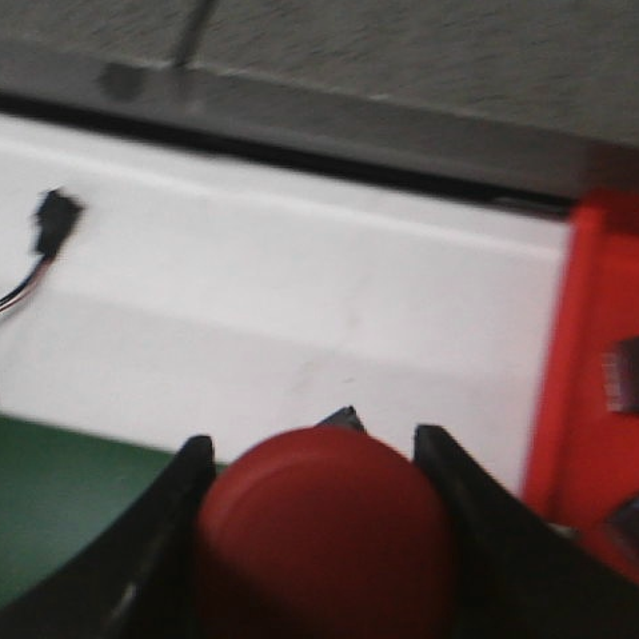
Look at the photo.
Input: Figure out the length of the small black connector at (60, 211). Report lengths in cm. Roughly is fine. Say it as you would aloud.
Output: Four centimetres
Input: From the camera, how far is the small black connector at (60, 211), in cm? Roughly is fine. Say it as you would aloud.
Output: Thirty-nine centimetres
